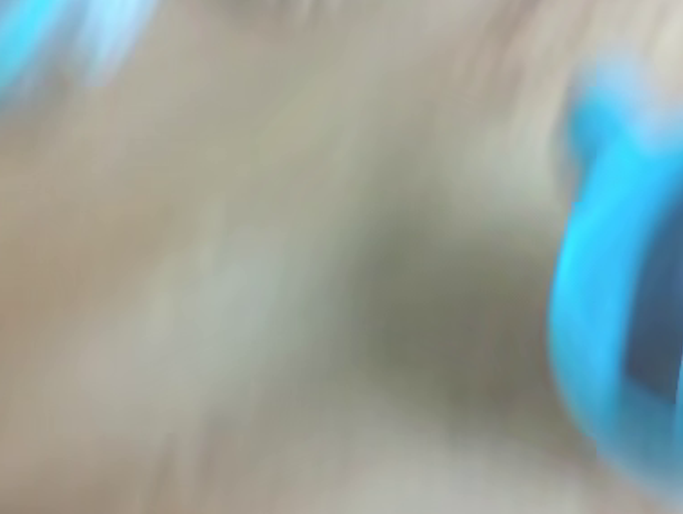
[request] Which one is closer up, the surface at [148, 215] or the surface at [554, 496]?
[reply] surface at [554, 496]
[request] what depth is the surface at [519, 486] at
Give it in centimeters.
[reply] 33.1
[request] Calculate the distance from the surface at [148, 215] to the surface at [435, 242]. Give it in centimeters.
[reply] 10.8
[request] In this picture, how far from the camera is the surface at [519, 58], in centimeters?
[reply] 40.3
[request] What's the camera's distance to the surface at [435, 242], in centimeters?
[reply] 37.5
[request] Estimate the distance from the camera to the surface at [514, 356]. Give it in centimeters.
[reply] 35.0
